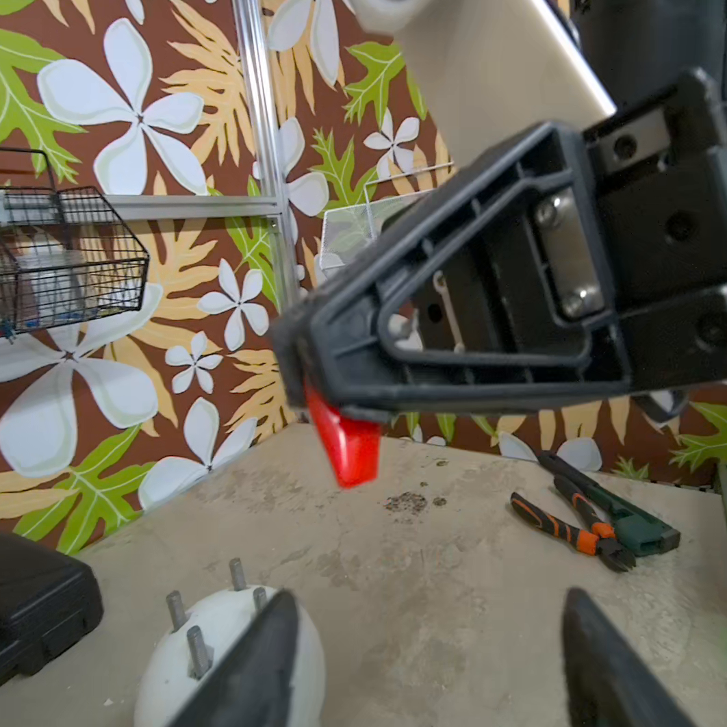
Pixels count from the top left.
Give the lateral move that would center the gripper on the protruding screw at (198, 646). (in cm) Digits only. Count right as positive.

-13.9

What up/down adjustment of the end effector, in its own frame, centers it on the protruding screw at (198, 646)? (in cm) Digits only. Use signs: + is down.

+17.9

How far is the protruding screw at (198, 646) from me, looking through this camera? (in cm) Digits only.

27.2

